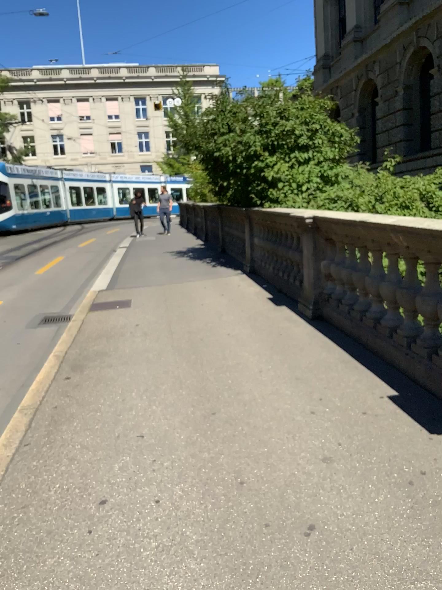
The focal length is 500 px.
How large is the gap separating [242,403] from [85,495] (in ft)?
3.87

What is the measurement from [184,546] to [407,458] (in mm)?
1178

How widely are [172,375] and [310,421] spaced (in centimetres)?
126

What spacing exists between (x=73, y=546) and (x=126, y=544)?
22 centimetres

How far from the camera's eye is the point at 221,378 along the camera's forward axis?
3.66 meters

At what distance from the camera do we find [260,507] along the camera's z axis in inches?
85.7

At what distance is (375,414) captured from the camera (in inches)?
114

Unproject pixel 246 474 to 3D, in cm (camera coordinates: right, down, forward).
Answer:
(12, 89, 243)

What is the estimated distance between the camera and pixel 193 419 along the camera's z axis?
3057 mm

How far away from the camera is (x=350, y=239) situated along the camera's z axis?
4074 millimetres

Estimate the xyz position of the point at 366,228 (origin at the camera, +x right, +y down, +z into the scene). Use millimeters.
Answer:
(1093, -493, 3771)

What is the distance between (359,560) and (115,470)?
4.22 feet

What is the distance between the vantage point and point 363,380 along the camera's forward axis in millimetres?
3396

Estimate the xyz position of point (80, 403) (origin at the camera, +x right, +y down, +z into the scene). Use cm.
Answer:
(-96, 75, 338)

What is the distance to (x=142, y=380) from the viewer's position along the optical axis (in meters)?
3.72

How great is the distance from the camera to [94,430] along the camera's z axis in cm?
300

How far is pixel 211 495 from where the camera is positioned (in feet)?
7.50

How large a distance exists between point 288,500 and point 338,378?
4.59 feet
